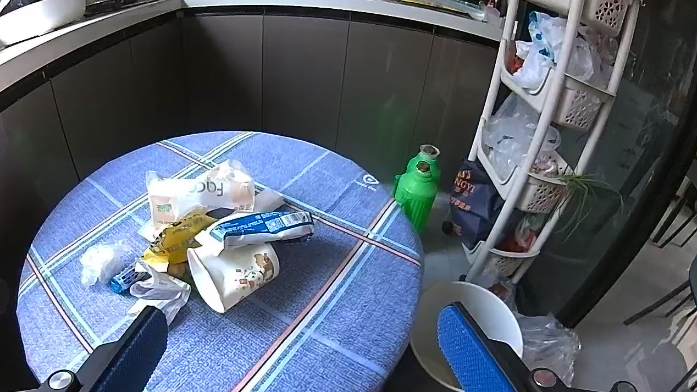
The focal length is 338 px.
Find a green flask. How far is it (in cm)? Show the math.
Location: (416, 186)
Edge pixels: (397, 187), (434, 201)
Size in pixels = √((434 - 397)² + (201 - 187)²) = 40 px
Real size ≈ 12.6 cm
Depth = focal length × real size / size in pixels = 338 × 12.6 / 40 = 106.5 cm
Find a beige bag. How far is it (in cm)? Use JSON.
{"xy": [199, 194], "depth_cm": 36.7}
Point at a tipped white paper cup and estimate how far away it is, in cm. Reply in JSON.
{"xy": [235, 275], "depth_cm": 33.1}
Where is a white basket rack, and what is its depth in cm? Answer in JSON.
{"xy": [562, 95], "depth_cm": 59.7}
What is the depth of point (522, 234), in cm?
96.8
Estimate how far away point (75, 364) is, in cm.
27.0
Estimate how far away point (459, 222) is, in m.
1.06
